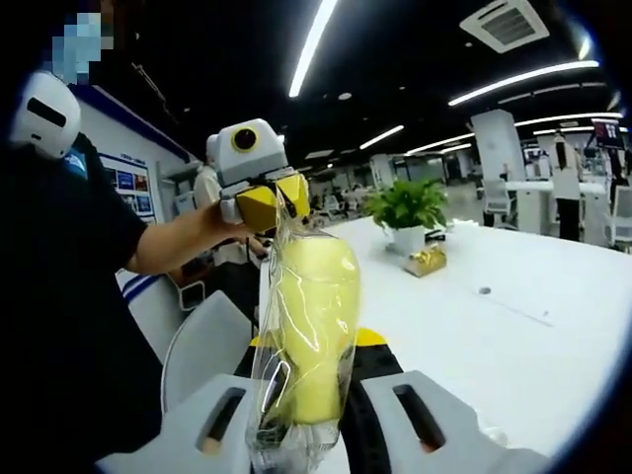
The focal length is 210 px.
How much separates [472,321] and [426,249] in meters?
0.347

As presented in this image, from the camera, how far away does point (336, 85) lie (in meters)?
2.730

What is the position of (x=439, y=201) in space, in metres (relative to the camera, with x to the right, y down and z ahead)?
(0.496, -0.133, 0.735)

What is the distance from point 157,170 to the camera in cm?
200.5

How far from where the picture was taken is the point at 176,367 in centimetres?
22.3

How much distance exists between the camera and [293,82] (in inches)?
83.35

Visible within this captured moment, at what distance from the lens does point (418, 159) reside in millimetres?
4751

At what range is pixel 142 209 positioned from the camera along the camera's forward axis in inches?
62.55

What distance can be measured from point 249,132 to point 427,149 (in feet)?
19.082

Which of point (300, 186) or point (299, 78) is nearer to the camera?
point (300, 186)

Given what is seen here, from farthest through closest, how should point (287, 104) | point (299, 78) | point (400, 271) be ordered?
point (287, 104) > point (299, 78) > point (400, 271)

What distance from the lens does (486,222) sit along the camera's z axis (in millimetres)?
2480

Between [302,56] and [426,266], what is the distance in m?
2.336

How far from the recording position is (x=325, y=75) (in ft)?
8.069

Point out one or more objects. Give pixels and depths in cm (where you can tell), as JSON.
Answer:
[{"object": "grey chair", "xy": [202, 346], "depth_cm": 32.3}, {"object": "yellow silicone block", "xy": [308, 327]}, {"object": "potted plant", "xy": [404, 211], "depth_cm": 74.2}, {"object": "clear plastic wrap", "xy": [272, 396]}, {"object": "white table", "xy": [513, 337]}]

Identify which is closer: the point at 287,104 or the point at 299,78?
the point at 299,78

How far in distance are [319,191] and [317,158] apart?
865 millimetres

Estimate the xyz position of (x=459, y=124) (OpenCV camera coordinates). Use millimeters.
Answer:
(3782, -2923, 4021)
